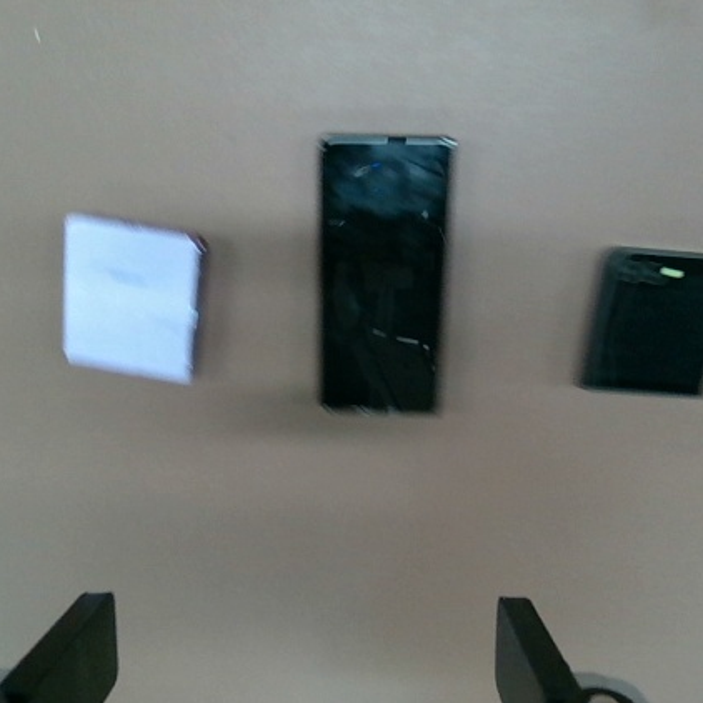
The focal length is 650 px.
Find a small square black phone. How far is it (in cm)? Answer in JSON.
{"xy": [660, 302], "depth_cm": 35.7}
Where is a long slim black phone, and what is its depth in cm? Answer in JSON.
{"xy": [385, 184], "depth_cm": 34.5}
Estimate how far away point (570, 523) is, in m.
0.423
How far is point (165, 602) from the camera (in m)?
0.451
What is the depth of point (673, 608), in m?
0.443
